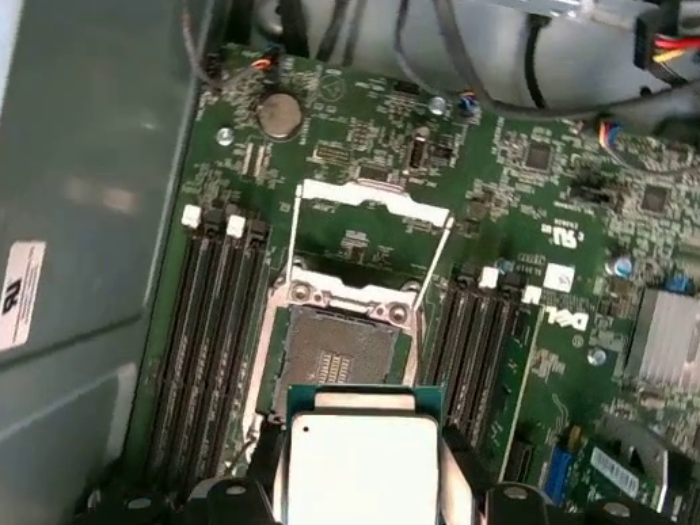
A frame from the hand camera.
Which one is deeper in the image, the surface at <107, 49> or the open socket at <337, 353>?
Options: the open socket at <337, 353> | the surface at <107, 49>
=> the open socket at <337, 353>
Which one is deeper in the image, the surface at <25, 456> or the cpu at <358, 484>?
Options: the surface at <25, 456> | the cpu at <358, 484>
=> the surface at <25, 456>
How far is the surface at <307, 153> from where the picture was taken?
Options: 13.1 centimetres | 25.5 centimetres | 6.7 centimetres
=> 25.5 centimetres
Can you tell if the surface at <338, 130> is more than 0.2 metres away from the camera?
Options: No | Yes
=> Yes
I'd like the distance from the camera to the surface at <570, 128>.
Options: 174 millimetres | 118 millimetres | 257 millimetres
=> 257 millimetres
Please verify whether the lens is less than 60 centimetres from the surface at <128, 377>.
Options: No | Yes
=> Yes
